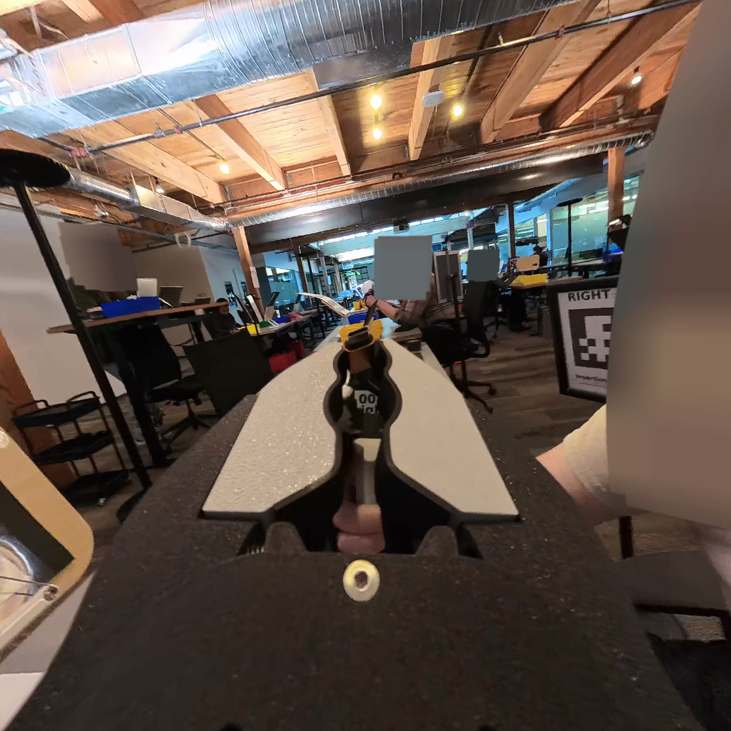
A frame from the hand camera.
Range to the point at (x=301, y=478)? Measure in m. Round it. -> About 0.07 m.
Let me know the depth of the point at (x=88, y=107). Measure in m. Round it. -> The point at (x=88, y=107) sits about 2.12 m away.
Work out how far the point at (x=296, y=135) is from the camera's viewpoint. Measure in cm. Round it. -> 458 cm from the camera.
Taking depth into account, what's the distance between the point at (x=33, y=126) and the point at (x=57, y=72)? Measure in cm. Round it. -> Just about 53 cm.
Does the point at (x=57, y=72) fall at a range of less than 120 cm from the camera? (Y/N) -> N
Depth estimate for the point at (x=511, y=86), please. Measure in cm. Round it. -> The point at (x=511, y=86) sits about 386 cm away.
